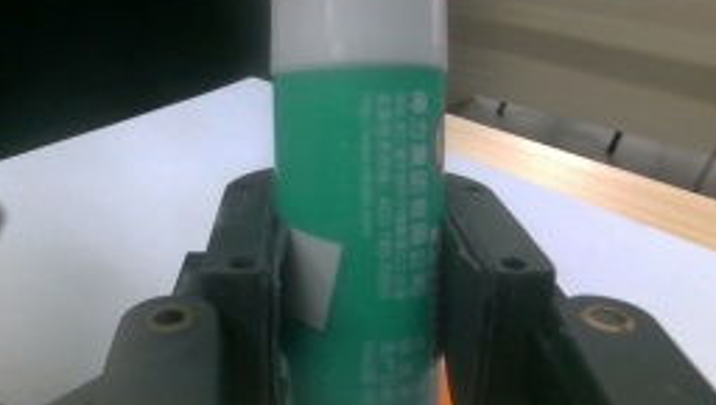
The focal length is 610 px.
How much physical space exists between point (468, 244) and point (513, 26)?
1.540 m

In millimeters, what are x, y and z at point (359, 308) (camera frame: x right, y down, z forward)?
(0, 16, 91)

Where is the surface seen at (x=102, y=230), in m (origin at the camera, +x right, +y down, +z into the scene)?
(-0.166, 0.018, 0.380)

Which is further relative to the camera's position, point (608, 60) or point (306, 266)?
point (608, 60)

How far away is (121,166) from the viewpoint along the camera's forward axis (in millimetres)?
459

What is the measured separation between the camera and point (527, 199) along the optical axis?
0.412 m

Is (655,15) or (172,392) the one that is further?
(655,15)

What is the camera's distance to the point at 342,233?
8.9 centimetres

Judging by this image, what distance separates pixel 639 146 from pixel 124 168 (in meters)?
1.393

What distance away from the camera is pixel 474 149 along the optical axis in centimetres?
52.8

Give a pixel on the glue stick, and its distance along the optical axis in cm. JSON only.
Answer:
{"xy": [356, 171], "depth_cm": 8.7}

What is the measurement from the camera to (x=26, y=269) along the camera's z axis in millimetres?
346

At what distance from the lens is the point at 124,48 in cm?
69.1

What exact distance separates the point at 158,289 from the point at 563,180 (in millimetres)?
313

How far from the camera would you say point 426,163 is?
9.0 centimetres

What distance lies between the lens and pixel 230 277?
0.076 meters

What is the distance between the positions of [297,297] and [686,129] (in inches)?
58.42

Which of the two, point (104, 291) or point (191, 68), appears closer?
point (104, 291)
